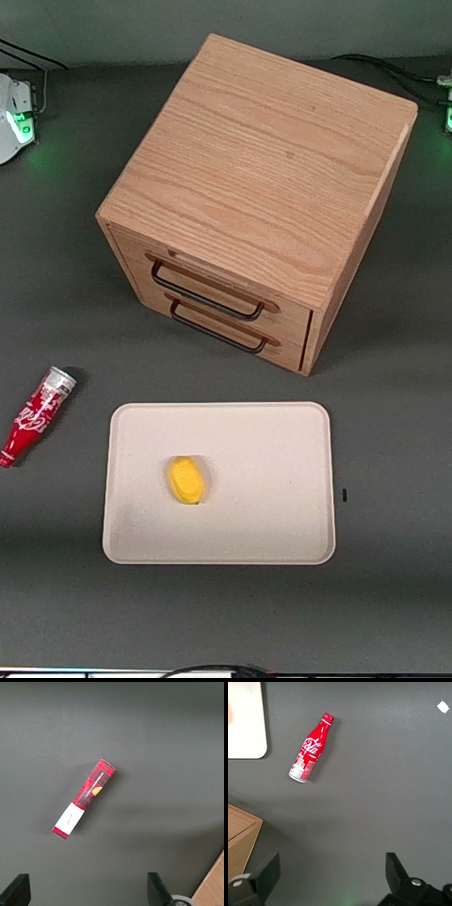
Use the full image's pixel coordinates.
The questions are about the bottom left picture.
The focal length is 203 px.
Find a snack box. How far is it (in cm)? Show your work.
Position in the image: (83, 798)
Edge pixels: (57, 835), (109, 763)
Apparent span = sqrt((109 - 57)^2 + (835 - 763)^2) = 89 px
Physical span: about 22.6 cm
Distance from the camera = focal length * physical span / apparent span = 203 * 22.6 / 89 = 51.5 cm
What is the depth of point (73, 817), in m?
0.488
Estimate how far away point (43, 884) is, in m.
0.616
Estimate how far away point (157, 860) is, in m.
0.606
